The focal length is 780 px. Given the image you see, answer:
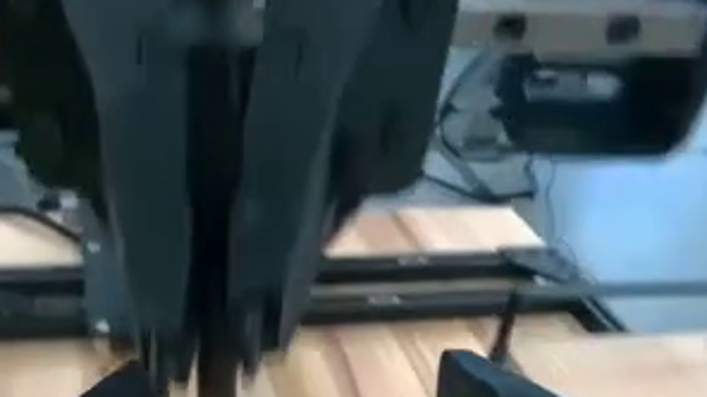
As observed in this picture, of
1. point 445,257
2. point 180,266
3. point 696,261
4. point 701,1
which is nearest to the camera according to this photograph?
point 180,266

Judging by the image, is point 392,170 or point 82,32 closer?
point 82,32

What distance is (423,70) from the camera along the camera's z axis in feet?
0.444

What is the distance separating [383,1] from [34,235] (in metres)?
0.610

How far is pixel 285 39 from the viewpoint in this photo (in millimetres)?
116

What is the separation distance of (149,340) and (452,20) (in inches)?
2.87

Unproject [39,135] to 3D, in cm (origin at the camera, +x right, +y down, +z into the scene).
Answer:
(-5.5, -1.1, 13.1)

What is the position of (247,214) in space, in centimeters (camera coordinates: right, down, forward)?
(-1.4, 0.2, 9.8)

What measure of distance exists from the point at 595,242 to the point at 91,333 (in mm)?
2290

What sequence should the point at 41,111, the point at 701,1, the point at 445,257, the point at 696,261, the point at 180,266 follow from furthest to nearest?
the point at 696,261 → the point at 445,257 → the point at 701,1 → the point at 41,111 → the point at 180,266

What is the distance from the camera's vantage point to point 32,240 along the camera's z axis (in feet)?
2.142

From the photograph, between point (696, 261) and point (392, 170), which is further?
point (696, 261)

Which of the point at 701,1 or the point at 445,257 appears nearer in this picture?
the point at 701,1

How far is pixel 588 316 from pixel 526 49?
0.579m

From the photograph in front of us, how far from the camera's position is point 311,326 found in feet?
2.069

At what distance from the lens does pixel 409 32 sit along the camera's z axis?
132mm

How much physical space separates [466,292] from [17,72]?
0.598 meters

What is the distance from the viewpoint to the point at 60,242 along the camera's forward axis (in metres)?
0.657

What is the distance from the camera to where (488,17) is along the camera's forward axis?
14.7cm

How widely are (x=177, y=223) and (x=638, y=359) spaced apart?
37.6 cm

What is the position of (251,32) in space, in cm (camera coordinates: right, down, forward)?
(-1.6, -2.6, 12.3)

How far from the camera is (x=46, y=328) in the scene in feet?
1.806

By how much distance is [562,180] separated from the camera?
302.1 centimetres
